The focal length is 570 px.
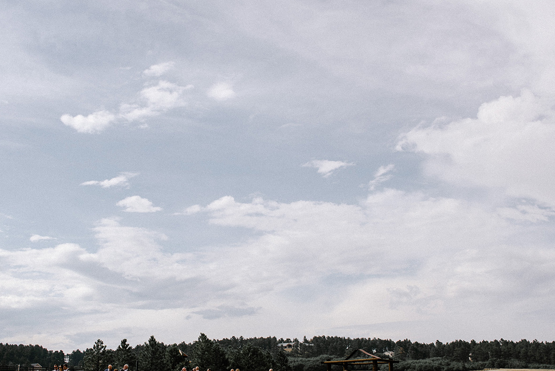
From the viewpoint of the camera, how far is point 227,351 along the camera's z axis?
69.0m

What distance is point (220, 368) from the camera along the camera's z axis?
6002 centimetres

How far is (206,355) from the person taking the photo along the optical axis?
193 feet

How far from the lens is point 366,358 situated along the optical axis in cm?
3520

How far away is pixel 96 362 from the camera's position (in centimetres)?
7045

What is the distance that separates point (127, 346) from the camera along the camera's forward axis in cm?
6871
